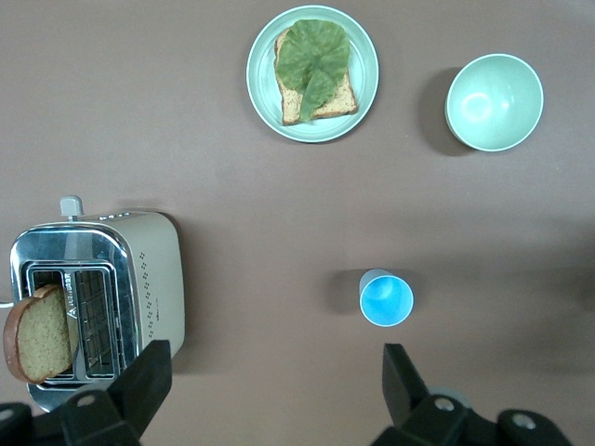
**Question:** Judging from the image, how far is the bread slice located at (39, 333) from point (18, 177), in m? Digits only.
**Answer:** 0.322

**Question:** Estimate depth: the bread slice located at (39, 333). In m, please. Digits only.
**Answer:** 0.420

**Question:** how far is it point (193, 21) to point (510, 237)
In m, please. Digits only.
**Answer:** 0.616

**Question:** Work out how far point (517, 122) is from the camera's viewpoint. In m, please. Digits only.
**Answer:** 0.537

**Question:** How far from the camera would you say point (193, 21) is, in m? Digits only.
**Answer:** 0.561

